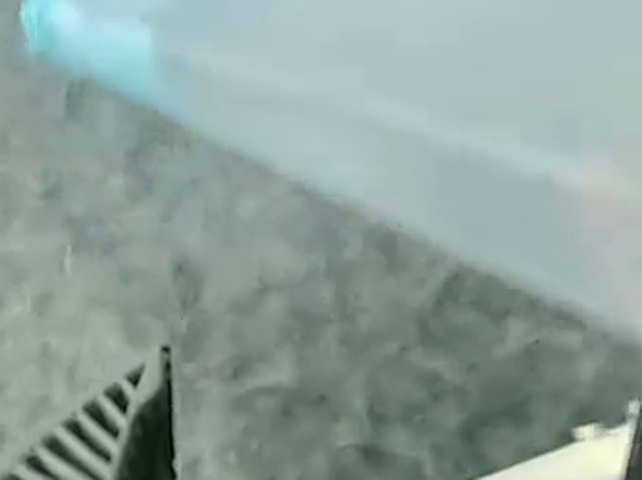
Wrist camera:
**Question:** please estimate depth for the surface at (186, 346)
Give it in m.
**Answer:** It's about 0.208 m away.

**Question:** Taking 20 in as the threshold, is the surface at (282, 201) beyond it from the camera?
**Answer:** No

